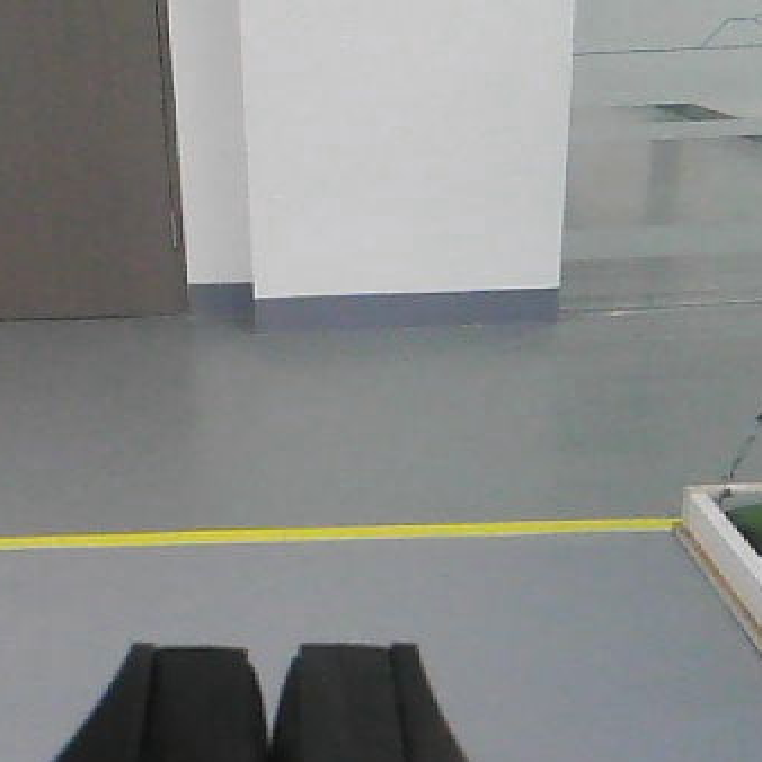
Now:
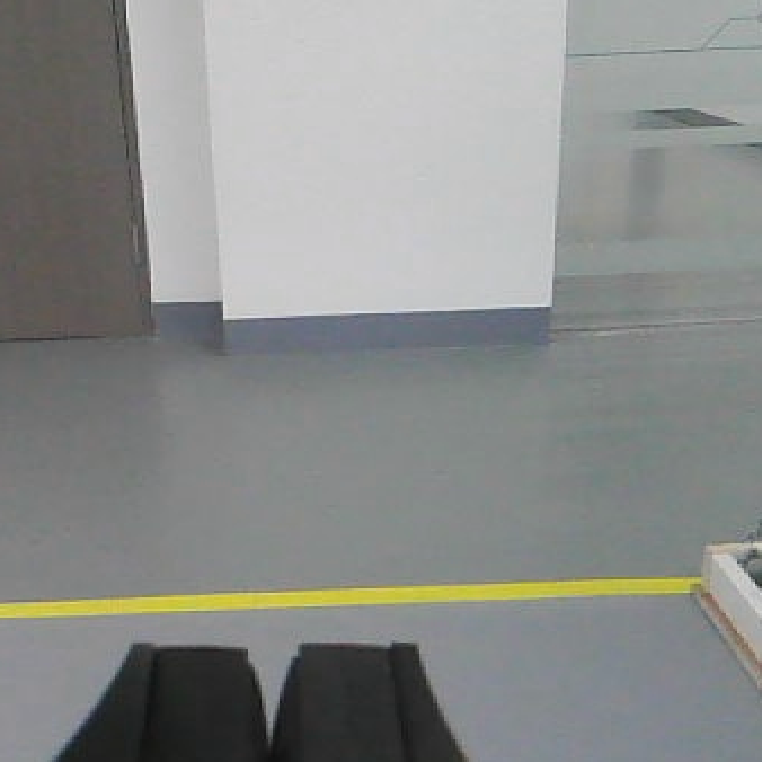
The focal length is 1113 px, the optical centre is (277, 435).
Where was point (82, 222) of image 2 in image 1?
[123, 208]
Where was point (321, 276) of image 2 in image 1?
[345, 258]
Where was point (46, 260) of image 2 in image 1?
[90, 243]
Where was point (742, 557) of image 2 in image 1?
[717, 496]
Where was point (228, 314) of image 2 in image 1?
[259, 294]
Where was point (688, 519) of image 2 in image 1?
[675, 471]
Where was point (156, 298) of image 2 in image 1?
[192, 279]
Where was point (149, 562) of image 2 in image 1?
[191, 504]
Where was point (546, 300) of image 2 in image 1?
[555, 282]
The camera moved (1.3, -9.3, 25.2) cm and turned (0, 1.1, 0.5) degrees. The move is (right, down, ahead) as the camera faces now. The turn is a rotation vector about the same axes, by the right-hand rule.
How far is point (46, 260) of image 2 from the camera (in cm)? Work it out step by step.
Same point in image 1: (90, 243)
Lens distortion: small
Corrected for the turn = (90, 243) rotated by (0, -1.1, -0.5) degrees = (66, 244)
Parallax in x = 66 - 46 = 20 px
Pixels from centre = 66 - 277 = -211 px
Depth = (focal length * move right - pixels from centre * move ahead) / parallax = (1113 * 1.3 - (-211) * 25.2) / 20 = (1446.9 - (-5317.2)) / 20 = 6764.1 / 20 = 338.2 cm
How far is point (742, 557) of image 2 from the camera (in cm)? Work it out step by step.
Same point in image 1: (717, 496)
Lens distortion: small
Corrected for the turn = (717, 496) rotated by (0, -1.1, -0.5) degrees = (693, 492)
Parallax in y = 492 - 557 = -65 px
Pixels from centre = 492 - 435 = 57 px
Depth = (focal length * move down - pixels from centre * move ahead) / parallax = (1113 * (-9.3) - 57 * 25.2) / (-65) = (-10350.9 - 1436.4) / (-65) = -11787.3 / (-65) = 181.3 cm
